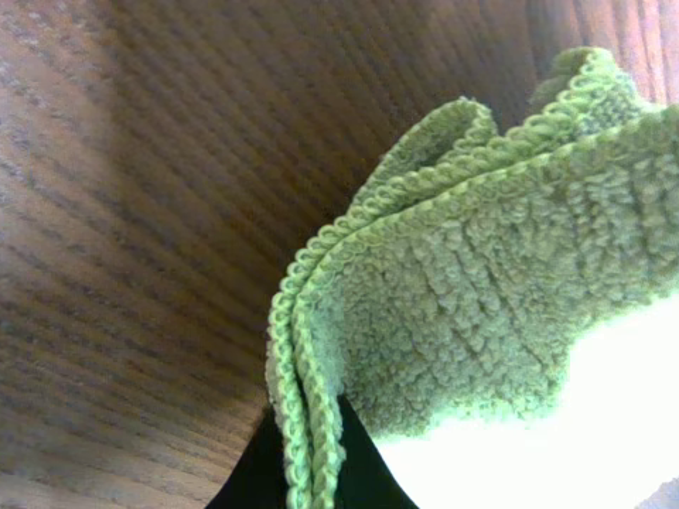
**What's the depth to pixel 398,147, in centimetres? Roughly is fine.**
Roughly 10 centimetres.

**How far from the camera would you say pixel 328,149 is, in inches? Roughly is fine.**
4 inches, roughly.

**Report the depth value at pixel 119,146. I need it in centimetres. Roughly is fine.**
The camera is 7 centimetres from pixel 119,146.

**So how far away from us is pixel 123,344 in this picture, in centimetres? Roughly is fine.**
8 centimetres or so.

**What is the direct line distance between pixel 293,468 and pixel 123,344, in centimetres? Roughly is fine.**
About 4 centimetres apart.

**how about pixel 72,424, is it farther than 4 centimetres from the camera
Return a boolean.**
True

